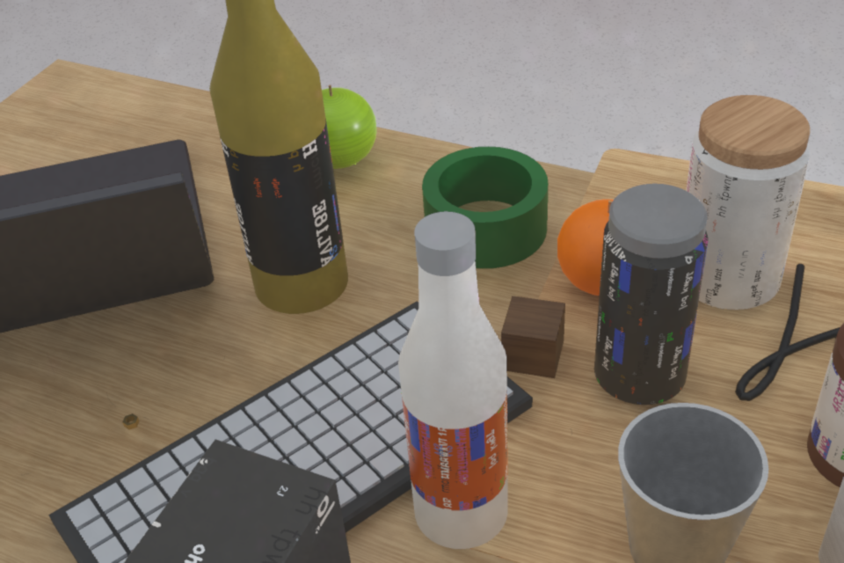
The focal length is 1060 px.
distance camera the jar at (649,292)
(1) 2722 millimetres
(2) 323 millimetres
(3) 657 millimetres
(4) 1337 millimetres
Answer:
3
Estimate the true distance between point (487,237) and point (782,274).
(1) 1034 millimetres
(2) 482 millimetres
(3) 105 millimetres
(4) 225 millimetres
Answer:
4
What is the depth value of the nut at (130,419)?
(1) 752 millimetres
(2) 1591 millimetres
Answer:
1
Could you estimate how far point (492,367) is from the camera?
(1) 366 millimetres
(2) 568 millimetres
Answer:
2
